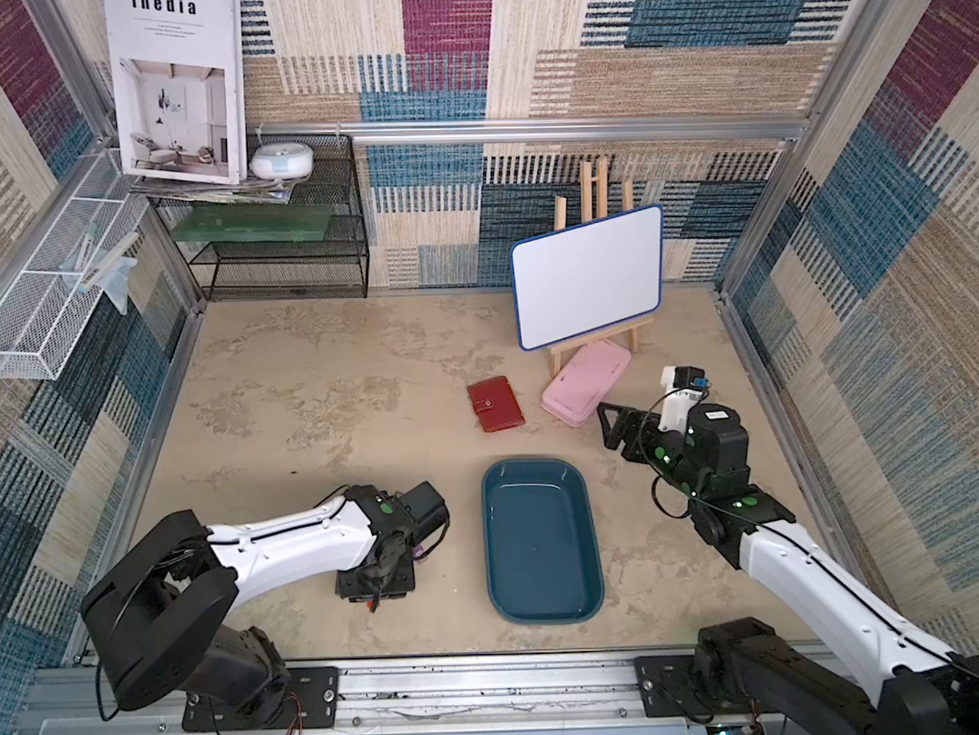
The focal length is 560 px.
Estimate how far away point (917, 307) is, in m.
0.77
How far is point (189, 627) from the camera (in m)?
0.42
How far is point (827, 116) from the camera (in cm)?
93.2
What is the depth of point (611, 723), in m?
0.75
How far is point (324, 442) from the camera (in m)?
1.01
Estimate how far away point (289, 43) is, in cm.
85.4
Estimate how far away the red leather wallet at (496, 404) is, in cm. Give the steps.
True size ≈ 10.4 cm
Edges: (486, 379), (507, 429)
Apparent size = √((507 - 486)² + (429 - 379)²) = 54 px
Distance from the camera = focal length × true size / apparent size = 560 × 10.4 / 54 = 107.9 cm
